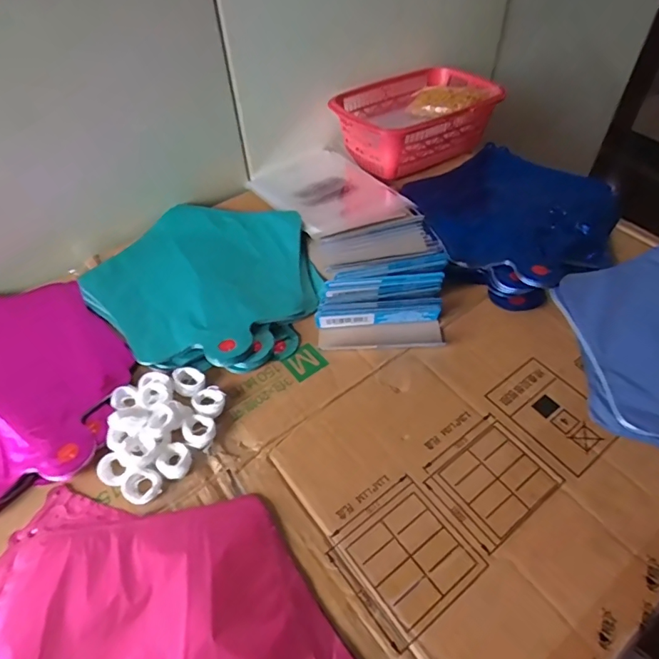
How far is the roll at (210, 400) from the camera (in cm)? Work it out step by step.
Edges: (190, 402), (225, 402)
Real size ~ 2.9 cm
Apparent size = 225 - 190 = 35 px
Focal length ~ 480 px
Depth = focal length * real size / apparent size = 480 * 2.9 / 35 = 39.8 cm
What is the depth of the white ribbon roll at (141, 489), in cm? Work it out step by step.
Edges: (120, 487), (162, 487)
Real size ~ 3.2 cm
Apparent size = 162 - 120 = 42 px
Depth = focal length * real size / apparent size = 480 * 3.2 / 42 = 36.6 cm
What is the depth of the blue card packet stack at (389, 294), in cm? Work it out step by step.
Edges: (317, 310), (442, 310)
Real size ~ 11.8 cm
Apparent size = 442 - 317 = 125 px
Depth = focal length * real size / apparent size = 480 * 11.8 / 125 = 45.3 cm
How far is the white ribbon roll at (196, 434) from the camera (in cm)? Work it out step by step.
Edges: (198, 414), (198, 449)
Real size ~ 2.9 cm
Apparent size = 449 - 414 = 35 px
Depth = focal length * real size / apparent size = 480 * 2.9 / 35 = 39.8 cm
